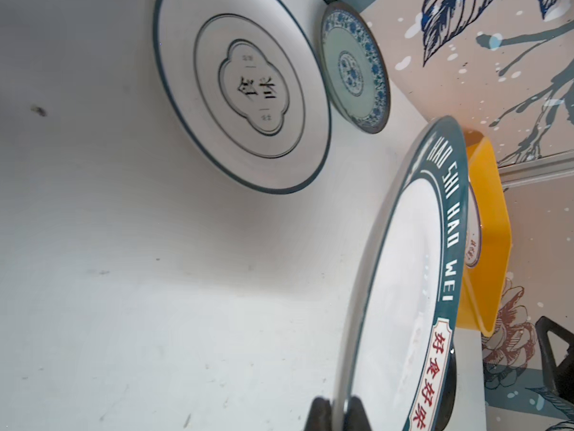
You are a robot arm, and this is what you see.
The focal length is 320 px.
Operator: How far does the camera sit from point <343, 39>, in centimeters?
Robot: 41 cm
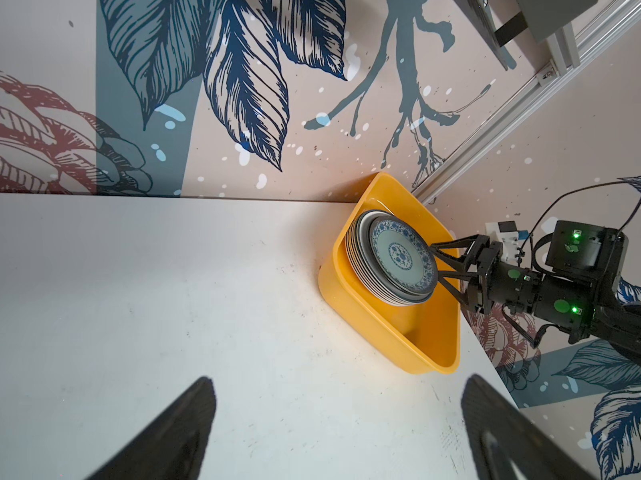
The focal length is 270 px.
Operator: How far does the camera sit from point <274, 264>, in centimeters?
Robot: 39 cm
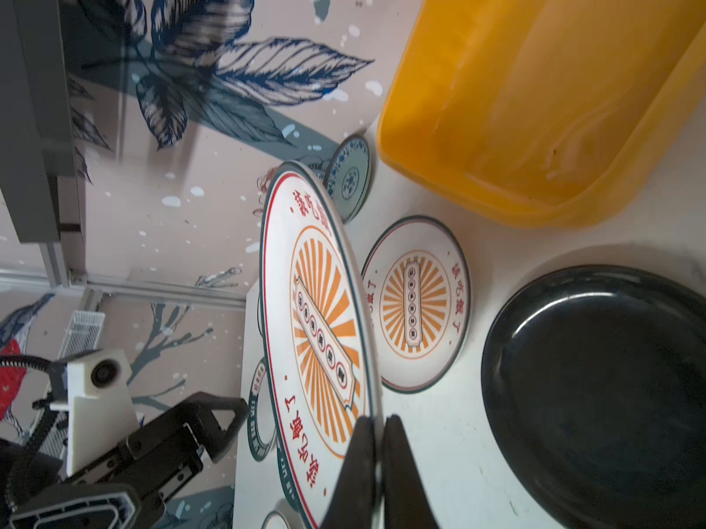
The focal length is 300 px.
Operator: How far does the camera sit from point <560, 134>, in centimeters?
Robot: 22 cm
